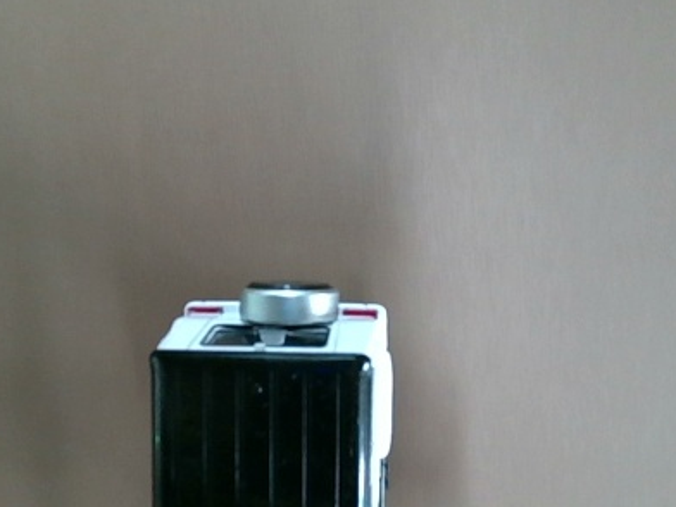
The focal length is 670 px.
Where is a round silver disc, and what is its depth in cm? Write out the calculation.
Position in the image: (278, 302)
Edge pixels: (240, 304), (338, 304)
Apparent size = 338 - 240 = 98 px
True size: about 2.0 cm
Distance from the camera = focal length * true size / apparent size = 670 * 2.0 / 98 = 13.7 cm
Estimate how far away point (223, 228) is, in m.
0.172
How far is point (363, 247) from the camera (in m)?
0.170
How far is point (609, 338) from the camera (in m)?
0.169
